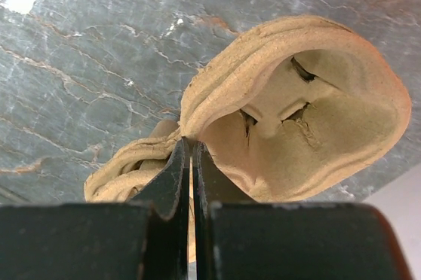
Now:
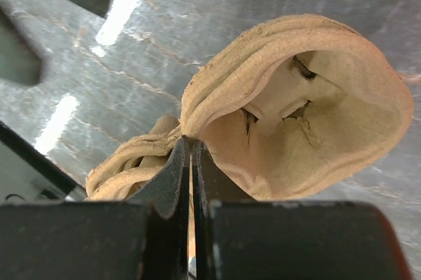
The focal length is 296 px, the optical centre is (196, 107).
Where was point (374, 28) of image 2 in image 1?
[244, 0]
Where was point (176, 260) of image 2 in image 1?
on the gripper
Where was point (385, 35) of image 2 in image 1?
[254, 7]
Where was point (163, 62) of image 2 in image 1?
[42, 34]
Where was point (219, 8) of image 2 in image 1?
out of view
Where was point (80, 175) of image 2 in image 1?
out of view
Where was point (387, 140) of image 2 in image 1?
moved
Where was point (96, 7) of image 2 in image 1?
moved
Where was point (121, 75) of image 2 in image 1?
out of view
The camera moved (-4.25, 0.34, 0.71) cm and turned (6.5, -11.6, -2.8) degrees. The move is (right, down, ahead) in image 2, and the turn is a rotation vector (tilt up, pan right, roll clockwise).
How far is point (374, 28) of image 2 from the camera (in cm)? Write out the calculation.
Same point in image 1: (244, 0)
Lens distortion: small
Without the rotation = (244, 0) rotated by (-6.5, 11.6, 2.8) degrees = (310, 36)
Shift in x = 310 − 374 = -64 px
Pixels from centre = 310 − 196 = 114 px
Depth = (focal length × move right − pixels from centre × move ahead) / shift = (296 × (-4.25) − 114 × 0.71) / (-64) = (-1258 − 80.94) / (-64) = -1338.94 / (-64) = 20.9 cm
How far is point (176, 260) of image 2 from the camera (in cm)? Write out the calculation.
Same point in image 1: it moves with the camera, so can't triangulate
Depth by eye ≈ 6.1 cm
